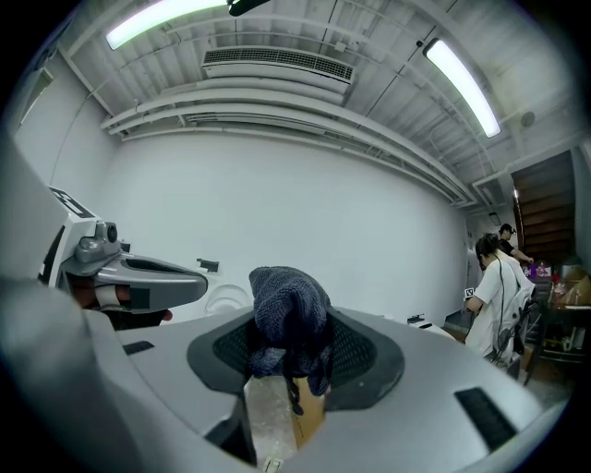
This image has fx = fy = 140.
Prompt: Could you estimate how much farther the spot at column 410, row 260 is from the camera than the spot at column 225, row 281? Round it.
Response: 15 inches

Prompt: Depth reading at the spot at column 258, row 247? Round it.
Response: 45 inches

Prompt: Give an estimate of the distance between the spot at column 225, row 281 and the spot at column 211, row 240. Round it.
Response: 14 inches

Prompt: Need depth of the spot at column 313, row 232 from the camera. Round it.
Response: 50 inches

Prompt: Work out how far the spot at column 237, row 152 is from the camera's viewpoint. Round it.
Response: 48 inches

